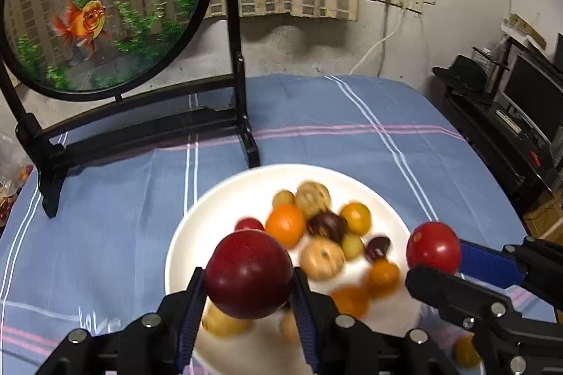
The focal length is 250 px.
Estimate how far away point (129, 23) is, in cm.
22.3
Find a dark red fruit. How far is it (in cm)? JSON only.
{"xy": [247, 280], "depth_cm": 9.7}
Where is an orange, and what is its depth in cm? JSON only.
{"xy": [287, 222], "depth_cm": 24.0}
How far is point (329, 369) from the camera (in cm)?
6.5
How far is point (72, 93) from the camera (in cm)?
26.3
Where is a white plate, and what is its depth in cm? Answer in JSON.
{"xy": [259, 364], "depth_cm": 19.1}
